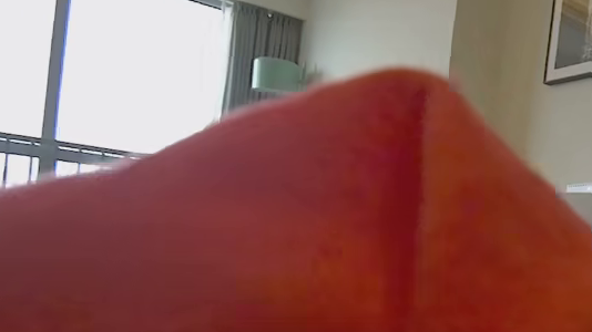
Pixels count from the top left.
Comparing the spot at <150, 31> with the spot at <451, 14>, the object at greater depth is the spot at <150, 31>.
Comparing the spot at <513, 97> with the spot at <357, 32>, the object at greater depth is the spot at <357, 32>.
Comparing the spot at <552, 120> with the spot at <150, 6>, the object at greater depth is the spot at <150, 6>.
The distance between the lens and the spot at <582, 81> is one hundred eighty-seven centimetres.
